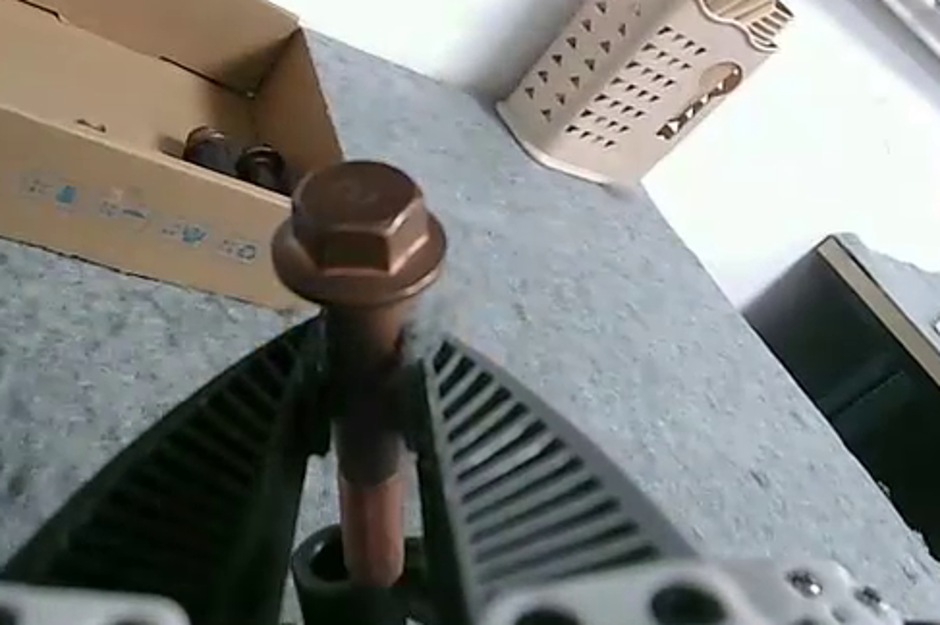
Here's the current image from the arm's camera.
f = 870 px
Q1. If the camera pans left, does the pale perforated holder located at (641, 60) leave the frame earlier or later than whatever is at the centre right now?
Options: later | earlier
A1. earlier

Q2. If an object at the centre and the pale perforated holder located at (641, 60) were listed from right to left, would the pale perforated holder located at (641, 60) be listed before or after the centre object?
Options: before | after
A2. before

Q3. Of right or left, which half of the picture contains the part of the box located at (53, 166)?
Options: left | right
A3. left

